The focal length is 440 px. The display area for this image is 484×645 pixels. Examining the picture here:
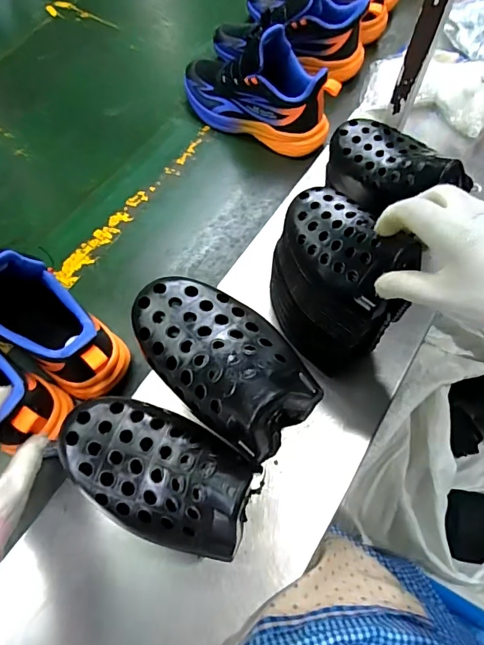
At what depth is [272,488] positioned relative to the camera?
0.434 meters

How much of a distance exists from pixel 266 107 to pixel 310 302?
1.154ft

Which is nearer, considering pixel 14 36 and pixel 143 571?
pixel 143 571

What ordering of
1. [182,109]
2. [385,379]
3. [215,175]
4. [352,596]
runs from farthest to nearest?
[182,109], [215,175], [385,379], [352,596]

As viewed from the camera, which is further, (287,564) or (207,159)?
(207,159)

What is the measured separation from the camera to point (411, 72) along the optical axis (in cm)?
45.0

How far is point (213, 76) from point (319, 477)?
1.935ft

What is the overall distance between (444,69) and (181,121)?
42.8cm

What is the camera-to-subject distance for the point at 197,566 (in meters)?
0.404

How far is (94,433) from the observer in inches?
12.05

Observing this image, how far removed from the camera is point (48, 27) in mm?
816

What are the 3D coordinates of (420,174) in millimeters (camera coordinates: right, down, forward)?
(159, -132, 394)

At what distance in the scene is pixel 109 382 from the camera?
0.462 metres

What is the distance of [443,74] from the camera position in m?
0.694

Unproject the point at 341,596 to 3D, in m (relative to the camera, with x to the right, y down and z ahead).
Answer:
(0.089, 0.244, 0.392)

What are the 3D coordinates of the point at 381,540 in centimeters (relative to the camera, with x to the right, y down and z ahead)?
(23.7, 37.0, 74.9)

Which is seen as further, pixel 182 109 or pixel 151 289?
pixel 182 109

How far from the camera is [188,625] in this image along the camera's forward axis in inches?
15.23

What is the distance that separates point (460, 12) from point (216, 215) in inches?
23.65

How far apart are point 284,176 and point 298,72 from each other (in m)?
0.148

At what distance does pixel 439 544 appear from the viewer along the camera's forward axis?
656 millimetres

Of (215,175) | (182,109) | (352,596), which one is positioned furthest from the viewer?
(182,109)

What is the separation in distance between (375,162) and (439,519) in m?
0.535
